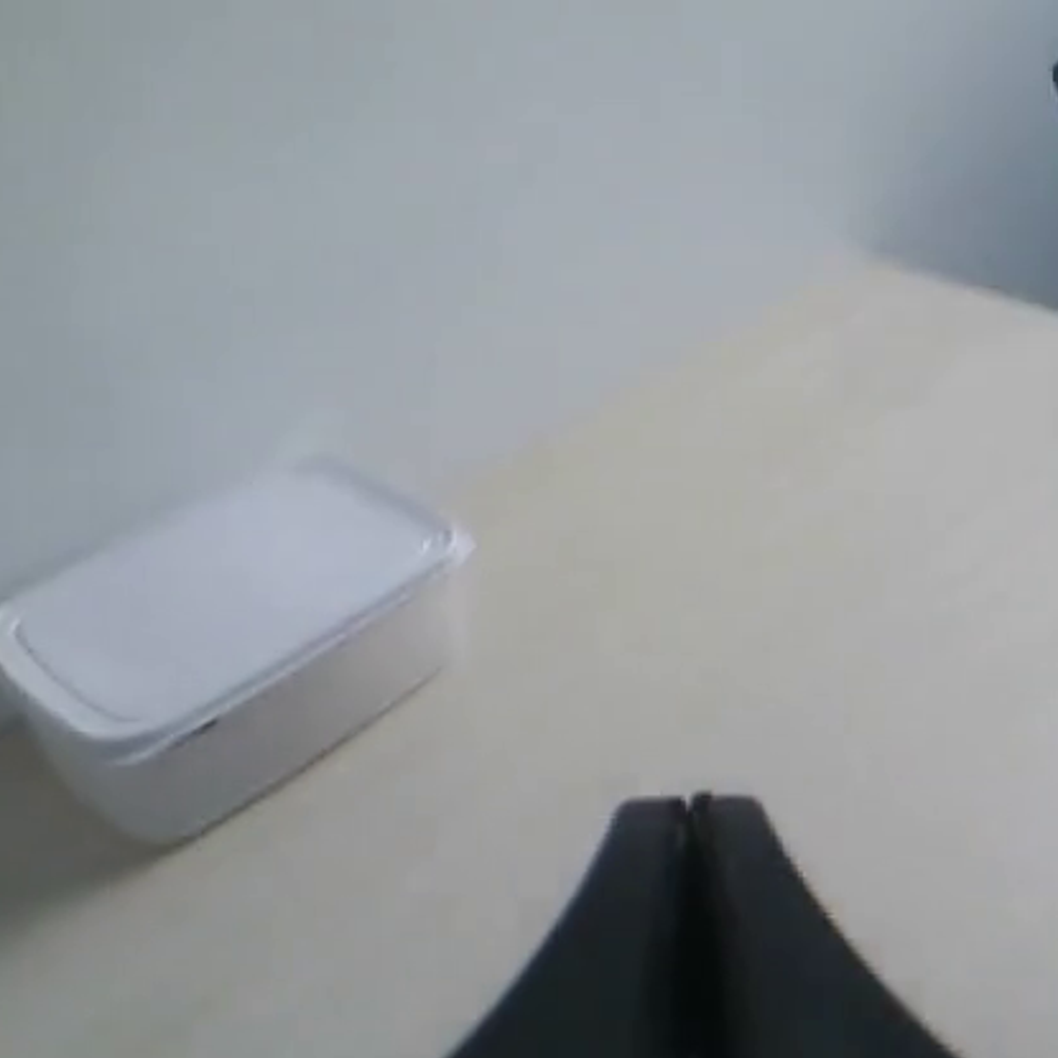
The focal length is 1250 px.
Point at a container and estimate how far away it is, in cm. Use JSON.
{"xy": [225, 641], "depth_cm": 52.1}
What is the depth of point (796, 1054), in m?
0.074
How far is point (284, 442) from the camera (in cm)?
62.4
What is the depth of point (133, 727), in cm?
48.3
